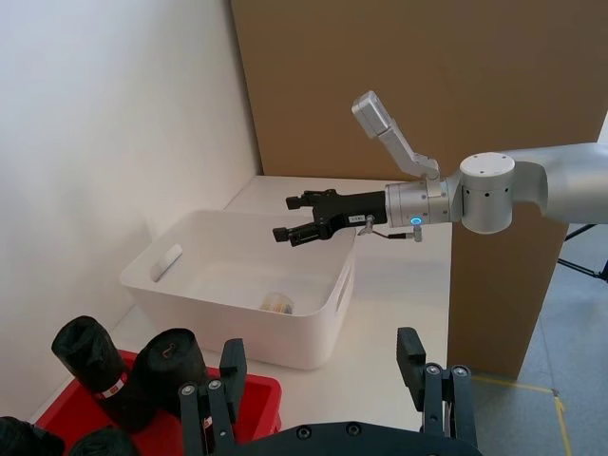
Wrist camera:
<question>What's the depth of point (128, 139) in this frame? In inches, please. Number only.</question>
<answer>23.3</answer>
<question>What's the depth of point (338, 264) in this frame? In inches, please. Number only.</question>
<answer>23.5</answer>
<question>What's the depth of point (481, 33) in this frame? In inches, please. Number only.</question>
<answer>26.6</answer>
